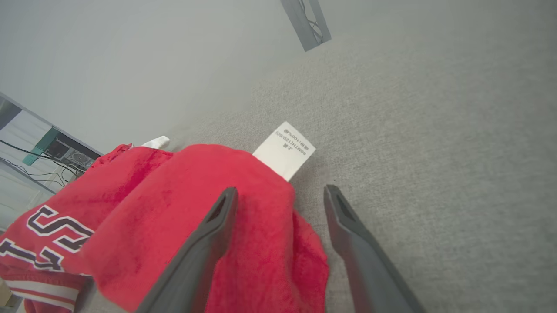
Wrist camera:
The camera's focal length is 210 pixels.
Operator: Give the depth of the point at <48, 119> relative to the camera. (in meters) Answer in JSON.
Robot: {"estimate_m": 0.732}
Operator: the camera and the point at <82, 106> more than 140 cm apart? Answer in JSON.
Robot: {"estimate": false}
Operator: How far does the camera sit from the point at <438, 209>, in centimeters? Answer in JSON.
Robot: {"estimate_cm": 9.0}
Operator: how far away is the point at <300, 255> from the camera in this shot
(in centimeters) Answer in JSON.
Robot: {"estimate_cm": 10.2}
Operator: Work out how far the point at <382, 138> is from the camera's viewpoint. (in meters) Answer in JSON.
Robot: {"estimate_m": 0.124}
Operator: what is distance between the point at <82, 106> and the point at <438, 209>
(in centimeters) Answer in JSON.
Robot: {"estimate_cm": 97.3}
